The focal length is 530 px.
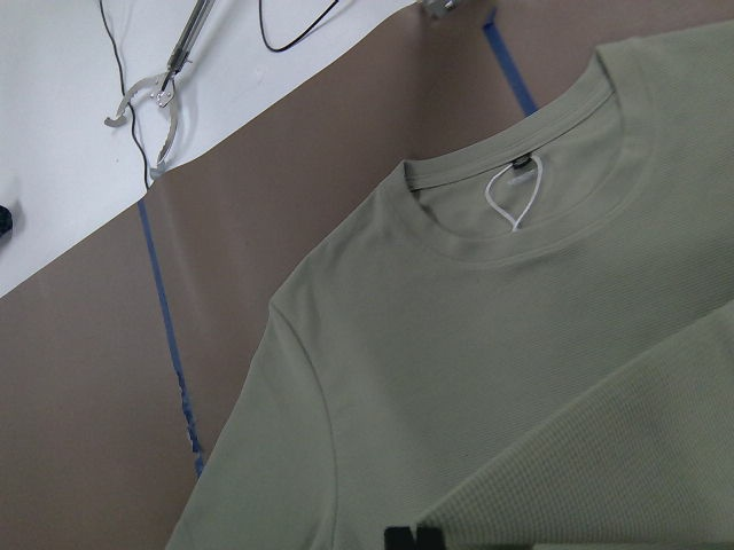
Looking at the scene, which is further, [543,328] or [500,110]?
[500,110]

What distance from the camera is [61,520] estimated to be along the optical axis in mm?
577

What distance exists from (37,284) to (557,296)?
61.1 cm

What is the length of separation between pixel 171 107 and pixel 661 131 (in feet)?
2.029

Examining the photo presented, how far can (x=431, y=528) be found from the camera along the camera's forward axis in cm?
15.4

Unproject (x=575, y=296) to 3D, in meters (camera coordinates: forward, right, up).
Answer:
(0.361, 0.141, -0.016)

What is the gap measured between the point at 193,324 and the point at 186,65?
0.409m

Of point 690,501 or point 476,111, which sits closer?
point 690,501

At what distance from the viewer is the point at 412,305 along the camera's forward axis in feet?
1.367

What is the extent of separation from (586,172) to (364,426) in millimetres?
253

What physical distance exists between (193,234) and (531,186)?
33.5 cm

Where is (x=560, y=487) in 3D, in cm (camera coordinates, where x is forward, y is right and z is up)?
(17.2, 6.2, -7.0)

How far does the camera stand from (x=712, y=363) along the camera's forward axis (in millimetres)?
215

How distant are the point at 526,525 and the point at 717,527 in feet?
0.300

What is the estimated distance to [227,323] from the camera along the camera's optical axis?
503 millimetres

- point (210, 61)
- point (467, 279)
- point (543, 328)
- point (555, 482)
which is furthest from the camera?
point (210, 61)

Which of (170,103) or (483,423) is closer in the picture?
(483,423)

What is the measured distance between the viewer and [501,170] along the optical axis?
1.303ft

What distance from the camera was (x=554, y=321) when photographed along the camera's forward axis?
364 mm

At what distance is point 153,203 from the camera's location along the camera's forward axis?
0.573m

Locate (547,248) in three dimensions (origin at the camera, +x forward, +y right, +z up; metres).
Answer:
(0.374, 0.126, 0.018)

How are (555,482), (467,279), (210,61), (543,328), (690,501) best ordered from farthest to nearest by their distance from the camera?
(210,61), (467,279), (543,328), (690,501), (555,482)

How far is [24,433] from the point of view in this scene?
628mm
